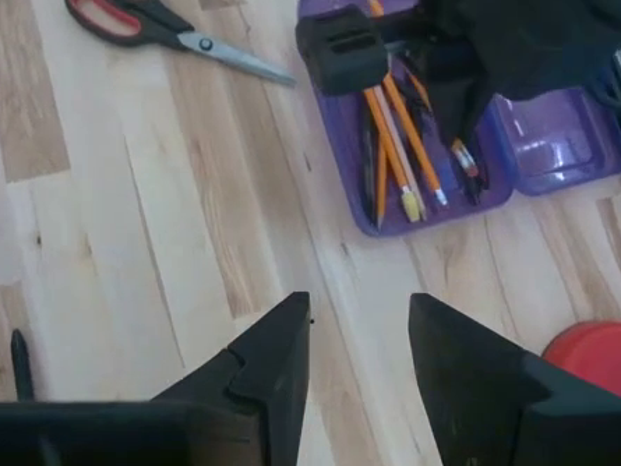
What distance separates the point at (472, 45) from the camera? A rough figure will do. The point at (472, 45) sits about 0.23 m away.
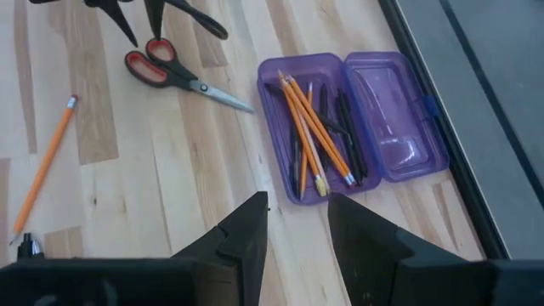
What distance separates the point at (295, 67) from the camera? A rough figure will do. The point at (295, 67) sits about 0.43 m away.
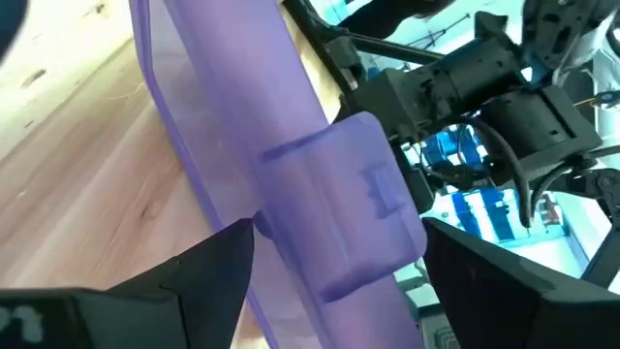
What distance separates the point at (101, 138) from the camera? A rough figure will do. The point at (101, 138) sits about 0.18 m away.
